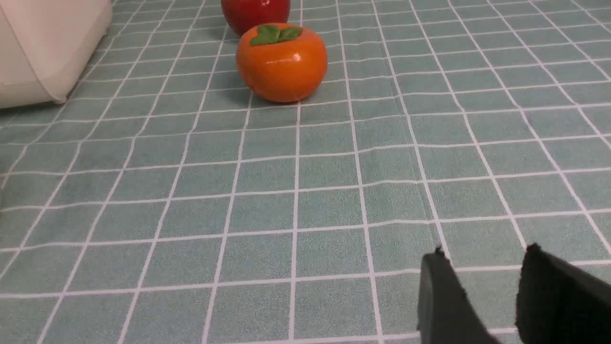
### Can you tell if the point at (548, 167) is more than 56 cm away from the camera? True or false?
false

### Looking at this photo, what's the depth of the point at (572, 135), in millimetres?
around 343 mm

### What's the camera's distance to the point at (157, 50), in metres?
around 0.533 m

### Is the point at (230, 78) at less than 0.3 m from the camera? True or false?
false

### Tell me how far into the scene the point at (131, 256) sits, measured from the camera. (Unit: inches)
around 11.4 in

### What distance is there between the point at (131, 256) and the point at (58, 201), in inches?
around 3.8 in

